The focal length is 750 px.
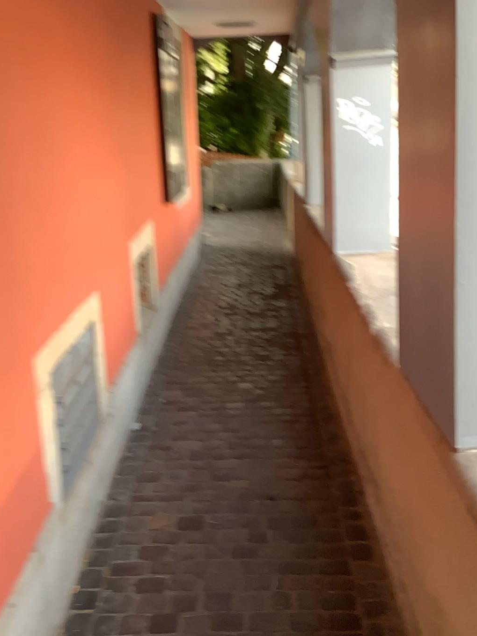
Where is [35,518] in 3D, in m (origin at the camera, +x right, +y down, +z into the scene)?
(-0.56, 0.55, 2.06)

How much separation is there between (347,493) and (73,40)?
1979 millimetres

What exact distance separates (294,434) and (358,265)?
0.87 metres

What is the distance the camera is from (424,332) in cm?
166

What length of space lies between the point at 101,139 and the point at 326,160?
3.84 feet

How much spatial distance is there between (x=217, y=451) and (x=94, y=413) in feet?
1.85

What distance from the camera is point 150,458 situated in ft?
10.5

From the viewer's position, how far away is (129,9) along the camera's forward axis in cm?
431

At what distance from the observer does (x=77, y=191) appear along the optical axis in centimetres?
276

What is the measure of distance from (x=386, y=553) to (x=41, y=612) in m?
0.98

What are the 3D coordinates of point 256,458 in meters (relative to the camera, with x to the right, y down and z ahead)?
(0.08, 0.59, 3.17)

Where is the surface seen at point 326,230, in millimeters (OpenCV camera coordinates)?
(446, -443, 3807)

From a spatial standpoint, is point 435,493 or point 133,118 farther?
point 133,118

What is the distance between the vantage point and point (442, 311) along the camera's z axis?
148 cm

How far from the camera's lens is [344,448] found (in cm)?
313

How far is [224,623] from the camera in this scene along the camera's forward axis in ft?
7.06

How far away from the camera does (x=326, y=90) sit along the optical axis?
373 cm

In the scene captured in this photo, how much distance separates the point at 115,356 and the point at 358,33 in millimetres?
1819

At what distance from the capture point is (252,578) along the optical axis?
2.35 m
